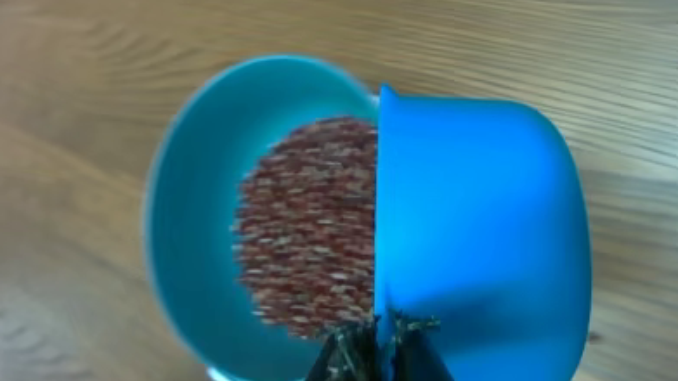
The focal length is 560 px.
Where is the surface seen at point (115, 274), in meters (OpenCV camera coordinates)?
(-0.184, 0.069, 0.494)

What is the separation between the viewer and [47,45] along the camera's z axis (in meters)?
0.567

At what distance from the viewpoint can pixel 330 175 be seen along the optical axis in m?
0.332

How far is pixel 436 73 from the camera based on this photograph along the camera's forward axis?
359mm

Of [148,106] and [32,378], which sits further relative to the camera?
[32,378]

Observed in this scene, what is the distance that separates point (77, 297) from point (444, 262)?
48.6cm

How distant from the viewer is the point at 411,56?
1.209 ft

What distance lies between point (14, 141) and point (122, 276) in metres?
0.205

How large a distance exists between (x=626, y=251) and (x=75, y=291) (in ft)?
1.463

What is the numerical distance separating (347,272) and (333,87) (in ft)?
0.335

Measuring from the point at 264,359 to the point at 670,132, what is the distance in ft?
0.824

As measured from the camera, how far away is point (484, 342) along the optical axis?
0.103 meters

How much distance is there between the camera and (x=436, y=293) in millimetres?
101

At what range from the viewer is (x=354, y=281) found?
313mm

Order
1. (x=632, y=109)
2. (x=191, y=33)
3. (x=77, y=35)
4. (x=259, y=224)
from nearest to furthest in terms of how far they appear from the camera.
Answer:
1. (x=632, y=109)
2. (x=259, y=224)
3. (x=191, y=33)
4. (x=77, y=35)

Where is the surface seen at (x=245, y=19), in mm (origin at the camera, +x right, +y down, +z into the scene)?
(-73, -135, 444)

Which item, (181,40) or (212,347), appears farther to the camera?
(181,40)

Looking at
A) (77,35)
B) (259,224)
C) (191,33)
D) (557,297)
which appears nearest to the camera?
(557,297)

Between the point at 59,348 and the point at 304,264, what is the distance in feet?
1.008

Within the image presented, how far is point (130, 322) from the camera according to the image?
1.577 ft

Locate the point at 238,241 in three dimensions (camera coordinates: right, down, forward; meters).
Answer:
(-0.062, 0.031, 0.366)

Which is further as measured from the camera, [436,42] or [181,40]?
[181,40]

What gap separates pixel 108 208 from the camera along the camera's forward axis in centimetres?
50.4
